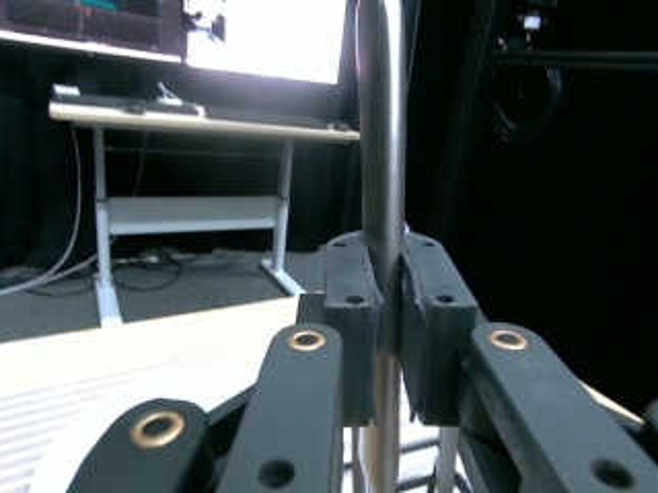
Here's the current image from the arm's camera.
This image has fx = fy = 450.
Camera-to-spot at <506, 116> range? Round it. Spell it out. five feet
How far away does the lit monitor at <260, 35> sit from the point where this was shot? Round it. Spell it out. six feet
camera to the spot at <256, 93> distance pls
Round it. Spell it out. six feet
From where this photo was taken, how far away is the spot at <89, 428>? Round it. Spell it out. one foot
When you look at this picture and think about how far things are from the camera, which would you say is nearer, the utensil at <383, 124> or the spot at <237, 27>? the utensil at <383, 124>
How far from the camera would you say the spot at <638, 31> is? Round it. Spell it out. three feet
